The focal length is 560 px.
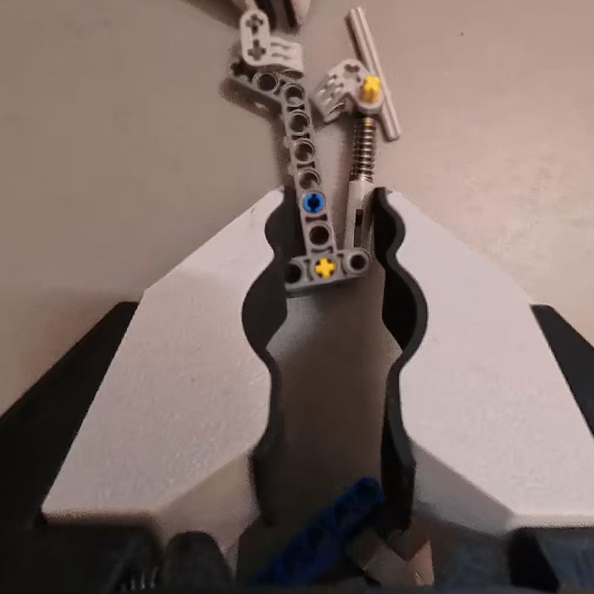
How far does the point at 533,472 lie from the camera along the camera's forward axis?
0.07 m

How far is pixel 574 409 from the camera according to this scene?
7.5 cm

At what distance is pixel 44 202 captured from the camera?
0.16 metres

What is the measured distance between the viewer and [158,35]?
0.16 meters

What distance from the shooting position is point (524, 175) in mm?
154

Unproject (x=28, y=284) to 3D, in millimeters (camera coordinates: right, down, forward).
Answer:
(-74, -5, 162)

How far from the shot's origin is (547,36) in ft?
0.50

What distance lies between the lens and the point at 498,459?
7.0 cm

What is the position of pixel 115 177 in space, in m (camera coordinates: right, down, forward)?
(-0.051, -0.036, 0.160)

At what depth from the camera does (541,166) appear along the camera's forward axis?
0.15 meters

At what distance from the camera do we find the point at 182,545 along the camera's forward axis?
6.3 cm

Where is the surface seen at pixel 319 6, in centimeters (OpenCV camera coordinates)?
(0.7, -8.6, 15.6)

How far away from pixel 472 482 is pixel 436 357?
21 mm
